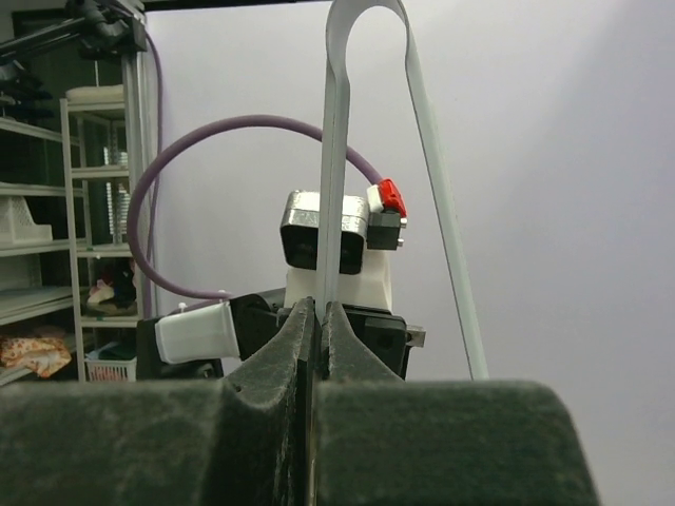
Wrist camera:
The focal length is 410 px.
<question>20 cm — is the spot at pixel (x=364, y=354) closer than that to the camera? Write 1 for yes and 0 for no.</question>
<answer>1</answer>
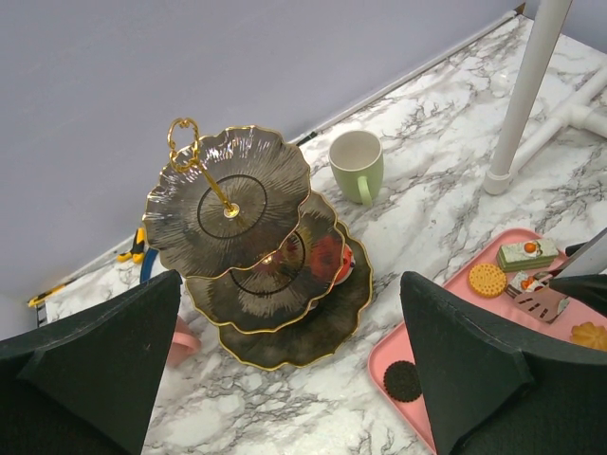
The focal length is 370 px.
<question>30 cm — is the spot at pixel (x=97, y=208) closer than that to the camera? Write 1 for yes and 0 for no.</question>
<answer>0</answer>
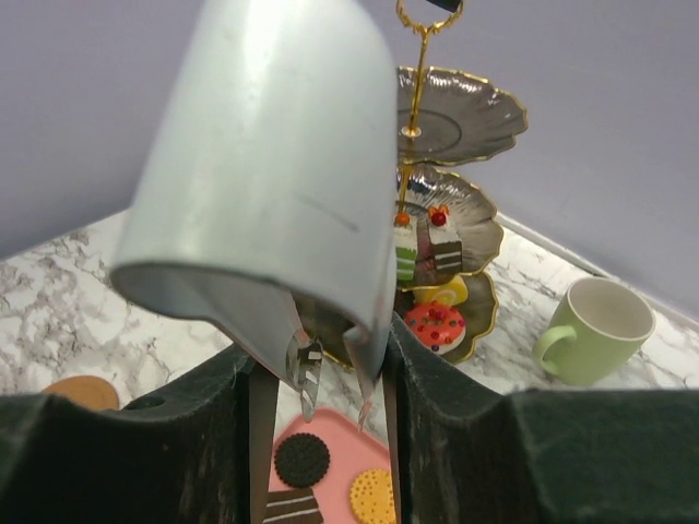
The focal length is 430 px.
<question>64 cm — is the spot at pixel (x=437, y=350) closer than that to the camera? Write 1 for yes and 0 for no.</question>
<answer>1</answer>
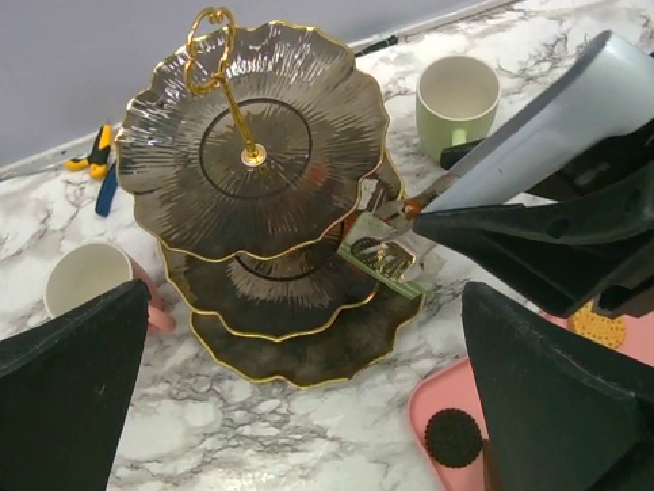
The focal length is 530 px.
<question>20 cm — is the spot at pixel (x=133, y=151) closer than that to the camera? Write 1 for yes and 0 for no.</question>
<answer>0</answer>
